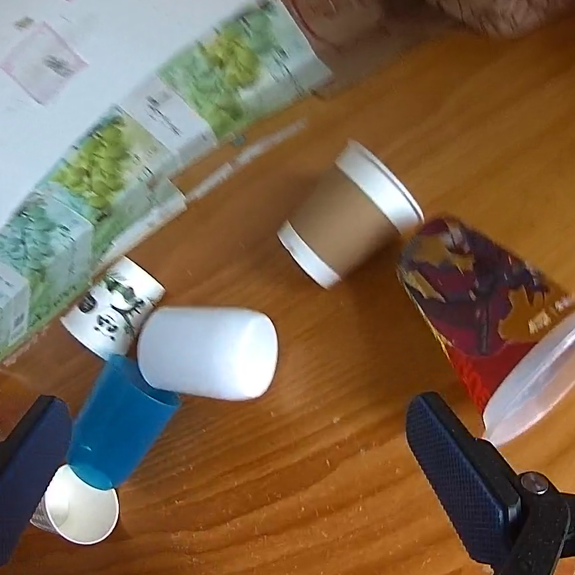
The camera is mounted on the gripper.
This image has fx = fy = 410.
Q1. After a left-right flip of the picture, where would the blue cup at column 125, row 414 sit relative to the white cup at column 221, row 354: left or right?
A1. right

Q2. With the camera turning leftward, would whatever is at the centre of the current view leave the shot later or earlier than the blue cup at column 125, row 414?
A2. earlier

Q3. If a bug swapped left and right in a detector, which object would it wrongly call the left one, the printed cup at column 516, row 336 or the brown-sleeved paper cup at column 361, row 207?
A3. the printed cup

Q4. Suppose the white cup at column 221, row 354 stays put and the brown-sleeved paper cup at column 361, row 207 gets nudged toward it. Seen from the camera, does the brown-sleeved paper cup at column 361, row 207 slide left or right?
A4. left

